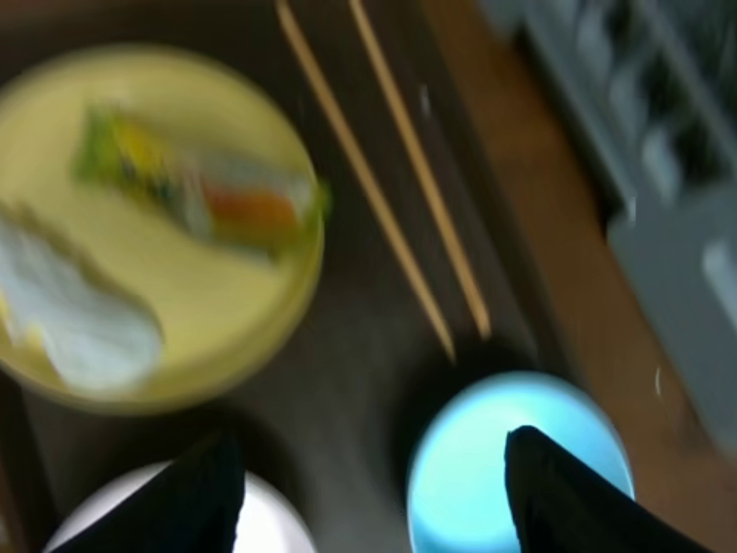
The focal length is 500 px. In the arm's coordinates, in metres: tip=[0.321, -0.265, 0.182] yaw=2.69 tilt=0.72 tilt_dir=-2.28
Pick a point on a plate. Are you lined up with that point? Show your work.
Plate: at (228, 300)
Where the gripper would land, going straight down: (293, 416)
Gap right in the picture ≈ -0.038 m
Gap up in the picture ≈ 0.060 m
Picture right, in the arm's axes = (cos(yaw), sin(yaw)) = (cos(2.69), sin(2.69)) = (-0.900, 0.436)
Picture up, in the arm's axes = (-sin(yaw), cos(yaw)) = (-0.436, -0.900)
Move = gap right · picture right + gap up · picture up = -0.038 · (-0.900, 0.436) + 0.060 · (-0.436, -0.900) = (0.008, -0.071) m
Target = tip + move = (0.321, -0.265) + (0.008, -0.071) = (0.329, -0.336) m
Distance to move = √(0.008² + (-0.071)²) = 0.071 m
Lined up (within 0.02 m)? 0.071 ≥ 0.02, so no
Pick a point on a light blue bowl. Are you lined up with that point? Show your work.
Light blue bowl: at (459, 516)
Where the gripper would land, going straight down: (293, 416)
Gap right in the picture ≈ 0.092 m
Gap up in the picture ≈ -0.054 m
Picture right, in the arm's axes = (cos(yaw), sin(yaw)) = (cos(2.69), sin(2.69)) = (-0.900, 0.436)
Picture up, in the arm's axes = (-sin(yaw), cos(yaw)) = (-0.436, -0.900)
Move = gap right · picture right + gap up · picture up = 0.092 · (-0.900, 0.436) + (-0.054) · (-0.436, -0.900) = (-0.059, 0.089) m
Target = tip + move = (0.321, -0.265) + (-0.059, 0.089) = (0.262, -0.176) m
Distance to move = √((-0.059)² + 0.089²) = 0.107 m
Lined up (within 0.02 m)? 0.107 ≥ 0.02, so no
